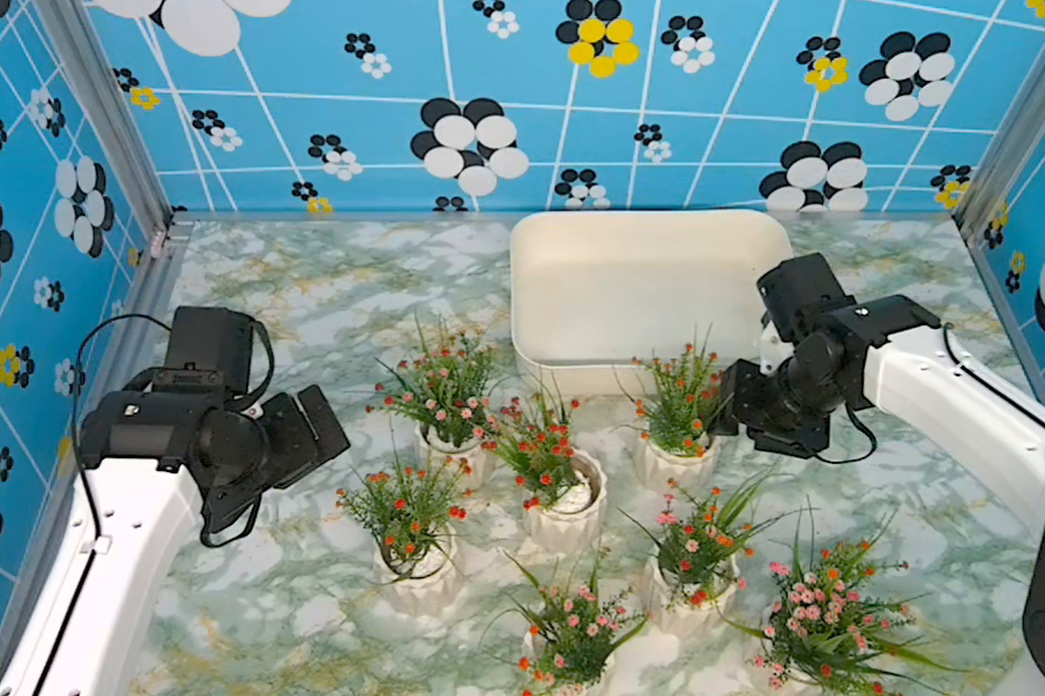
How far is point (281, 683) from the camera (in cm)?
83.6
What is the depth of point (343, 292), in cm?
114.8
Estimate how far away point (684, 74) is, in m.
1.08
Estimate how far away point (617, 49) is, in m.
1.06
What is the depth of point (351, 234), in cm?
121.2
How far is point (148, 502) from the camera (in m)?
0.49
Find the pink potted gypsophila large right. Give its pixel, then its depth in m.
(831, 623), 0.717 m
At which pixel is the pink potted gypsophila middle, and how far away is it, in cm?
(694, 575), 78.8 cm
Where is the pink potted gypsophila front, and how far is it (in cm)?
(574, 628), 73.7 cm
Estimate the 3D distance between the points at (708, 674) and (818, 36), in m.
0.75
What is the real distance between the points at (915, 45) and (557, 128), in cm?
45.9
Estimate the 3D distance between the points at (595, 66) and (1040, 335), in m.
0.68
